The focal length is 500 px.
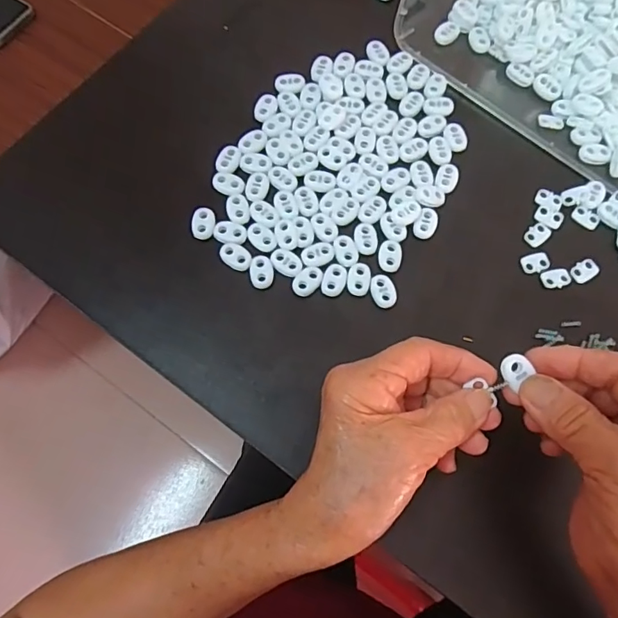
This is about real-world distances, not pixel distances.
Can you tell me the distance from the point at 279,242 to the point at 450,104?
0.170 meters

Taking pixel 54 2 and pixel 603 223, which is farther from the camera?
pixel 54 2

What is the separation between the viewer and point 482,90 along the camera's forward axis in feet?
1.243

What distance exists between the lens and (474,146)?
0.364m

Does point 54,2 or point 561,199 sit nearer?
point 561,199

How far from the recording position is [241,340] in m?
0.321

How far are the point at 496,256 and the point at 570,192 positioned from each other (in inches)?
2.95

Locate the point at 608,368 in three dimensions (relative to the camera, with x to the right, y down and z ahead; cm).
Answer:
(14.0, 2.8, 22.8)

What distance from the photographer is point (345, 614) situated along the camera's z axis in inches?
16.06

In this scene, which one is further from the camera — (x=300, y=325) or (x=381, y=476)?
(x=300, y=325)

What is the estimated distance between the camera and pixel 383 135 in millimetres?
364

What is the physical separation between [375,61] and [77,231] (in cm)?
25.4

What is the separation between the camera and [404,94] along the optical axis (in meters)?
0.377

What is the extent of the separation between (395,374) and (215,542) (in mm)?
124

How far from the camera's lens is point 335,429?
0.224m

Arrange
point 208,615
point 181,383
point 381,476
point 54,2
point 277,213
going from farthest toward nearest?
point 54,2
point 277,213
point 181,383
point 208,615
point 381,476

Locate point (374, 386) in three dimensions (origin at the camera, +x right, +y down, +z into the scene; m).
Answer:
(0.030, 0.035, 0.224)

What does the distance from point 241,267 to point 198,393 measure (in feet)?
0.281

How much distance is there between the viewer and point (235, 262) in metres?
0.330

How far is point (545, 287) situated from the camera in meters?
0.330

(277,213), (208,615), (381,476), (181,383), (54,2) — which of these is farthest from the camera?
(54,2)

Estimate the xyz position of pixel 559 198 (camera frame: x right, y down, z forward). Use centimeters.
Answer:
(17.9, -7.8, 35.1)

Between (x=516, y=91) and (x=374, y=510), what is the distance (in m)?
0.327
